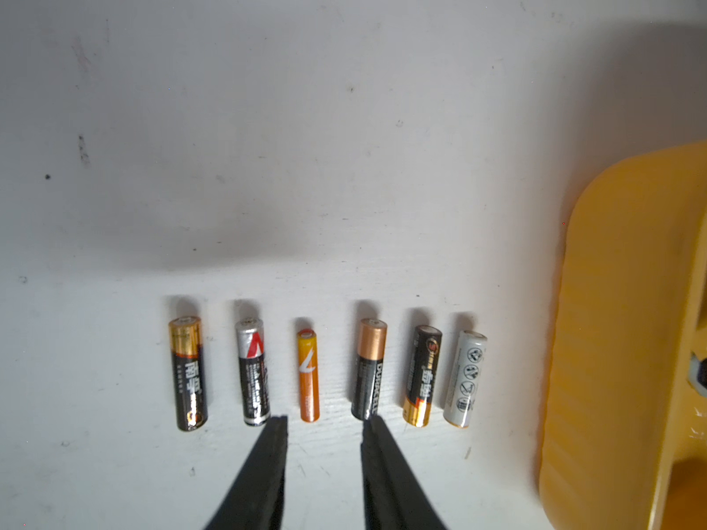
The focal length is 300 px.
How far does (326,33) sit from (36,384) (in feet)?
0.671

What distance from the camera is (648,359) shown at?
0.136m

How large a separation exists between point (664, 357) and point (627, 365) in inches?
0.68

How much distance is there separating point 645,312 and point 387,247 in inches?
4.34

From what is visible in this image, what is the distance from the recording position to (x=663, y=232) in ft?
0.425

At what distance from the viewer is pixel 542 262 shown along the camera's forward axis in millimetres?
182

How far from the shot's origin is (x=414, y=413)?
0.163 m

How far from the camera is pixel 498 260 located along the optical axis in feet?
0.574

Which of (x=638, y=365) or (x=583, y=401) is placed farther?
(x=583, y=401)

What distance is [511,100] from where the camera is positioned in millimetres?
162

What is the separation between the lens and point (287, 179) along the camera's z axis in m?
0.141

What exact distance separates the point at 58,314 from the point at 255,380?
9.4cm

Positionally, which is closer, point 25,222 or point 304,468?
point 25,222

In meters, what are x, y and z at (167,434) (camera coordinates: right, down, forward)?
(-0.095, 0.081, 0.144)

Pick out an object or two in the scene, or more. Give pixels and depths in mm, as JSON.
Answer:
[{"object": "orange battery", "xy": [307, 376], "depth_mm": 149}]

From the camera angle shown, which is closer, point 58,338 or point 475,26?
point 58,338

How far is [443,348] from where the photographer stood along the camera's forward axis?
6.90 inches

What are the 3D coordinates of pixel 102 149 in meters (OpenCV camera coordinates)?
(-0.110, -0.047, 0.120)
